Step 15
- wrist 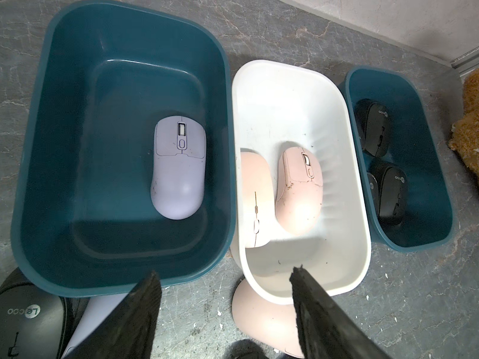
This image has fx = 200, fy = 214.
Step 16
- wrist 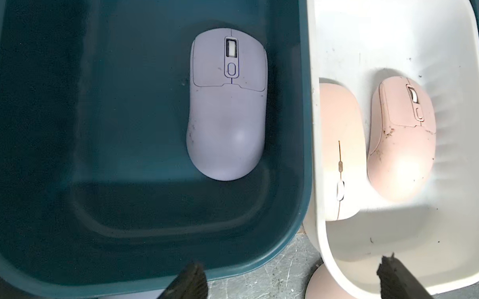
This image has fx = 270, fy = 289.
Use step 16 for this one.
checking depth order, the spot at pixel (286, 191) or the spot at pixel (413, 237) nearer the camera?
The spot at pixel (286, 191) is the nearer one.

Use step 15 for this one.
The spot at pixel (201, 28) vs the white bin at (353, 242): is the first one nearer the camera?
Yes

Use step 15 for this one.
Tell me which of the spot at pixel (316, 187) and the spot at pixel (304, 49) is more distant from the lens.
Farther: the spot at pixel (304, 49)

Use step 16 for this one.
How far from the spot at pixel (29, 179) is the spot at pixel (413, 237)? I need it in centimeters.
Best guess: 28.6 centimeters.

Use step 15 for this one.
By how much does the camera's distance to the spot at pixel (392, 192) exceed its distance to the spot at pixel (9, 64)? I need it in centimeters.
It's 13.1 centimeters deeper.

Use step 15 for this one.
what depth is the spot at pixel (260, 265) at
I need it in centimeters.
The depth is 25.3 centimeters.

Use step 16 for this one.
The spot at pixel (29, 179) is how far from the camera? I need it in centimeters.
Around 17.5 centimeters.

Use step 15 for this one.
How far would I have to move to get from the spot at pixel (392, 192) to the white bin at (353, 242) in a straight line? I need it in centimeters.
13.3 centimeters

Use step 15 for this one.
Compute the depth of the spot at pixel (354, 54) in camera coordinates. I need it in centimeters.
Around 40.8 centimeters.

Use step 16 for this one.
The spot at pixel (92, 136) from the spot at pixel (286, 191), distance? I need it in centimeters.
14.1 centimeters or so.

